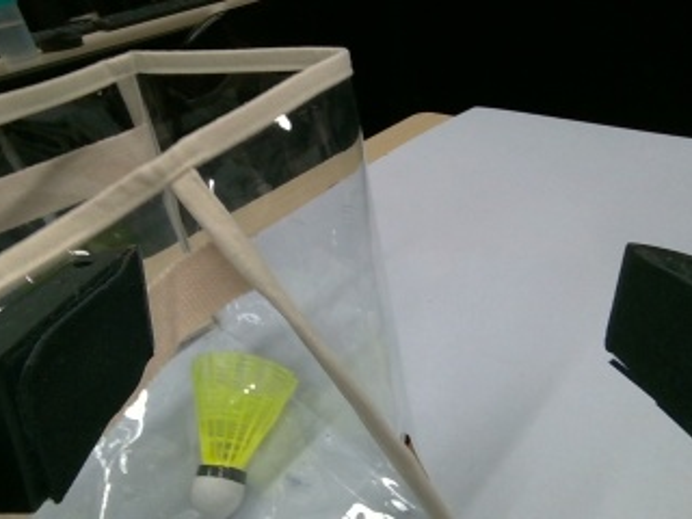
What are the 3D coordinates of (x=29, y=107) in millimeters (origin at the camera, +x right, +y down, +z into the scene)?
(-142, -68, 209)

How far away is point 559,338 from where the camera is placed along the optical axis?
315mm

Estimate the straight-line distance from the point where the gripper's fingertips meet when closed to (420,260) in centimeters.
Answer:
29.6

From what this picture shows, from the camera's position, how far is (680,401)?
76 mm

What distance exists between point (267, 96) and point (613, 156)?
0.461 m

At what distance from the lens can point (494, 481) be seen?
9.58 inches

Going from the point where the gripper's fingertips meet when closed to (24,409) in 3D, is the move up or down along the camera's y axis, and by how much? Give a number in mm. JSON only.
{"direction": "down", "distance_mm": 17}

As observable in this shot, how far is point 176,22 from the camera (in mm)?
1144

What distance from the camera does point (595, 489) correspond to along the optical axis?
0.766ft

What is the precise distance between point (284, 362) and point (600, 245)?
0.896ft

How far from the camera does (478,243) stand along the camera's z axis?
412 mm

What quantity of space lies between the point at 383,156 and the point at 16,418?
1.788ft

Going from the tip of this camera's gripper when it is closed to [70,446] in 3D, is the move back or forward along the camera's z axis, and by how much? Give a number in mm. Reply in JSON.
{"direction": "back", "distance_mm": 44}

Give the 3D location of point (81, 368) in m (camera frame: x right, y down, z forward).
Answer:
(-0.040, 0.016, 0.070)

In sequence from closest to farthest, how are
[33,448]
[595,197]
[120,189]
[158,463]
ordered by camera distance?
[33,448] < [120,189] < [158,463] < [595,197]

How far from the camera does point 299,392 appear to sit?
30.6cm

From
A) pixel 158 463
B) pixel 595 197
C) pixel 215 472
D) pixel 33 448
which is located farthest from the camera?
pixel 595 197

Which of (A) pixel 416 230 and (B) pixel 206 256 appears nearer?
(B) pixel 206 256

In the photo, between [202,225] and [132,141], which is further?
[132,141]

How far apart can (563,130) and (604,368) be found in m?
0.375

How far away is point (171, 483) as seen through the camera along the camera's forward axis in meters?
0.265

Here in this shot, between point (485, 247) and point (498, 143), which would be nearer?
point (485, 247)

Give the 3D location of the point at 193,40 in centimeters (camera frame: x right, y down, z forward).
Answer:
(-32.0, -46.1, 98.2)

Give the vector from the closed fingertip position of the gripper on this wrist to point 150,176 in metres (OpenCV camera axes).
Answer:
(-0.078, -0.031, 0.052)

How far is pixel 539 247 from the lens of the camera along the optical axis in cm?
39.6

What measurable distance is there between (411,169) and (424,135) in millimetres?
99

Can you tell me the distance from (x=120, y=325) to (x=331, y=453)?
0.215m
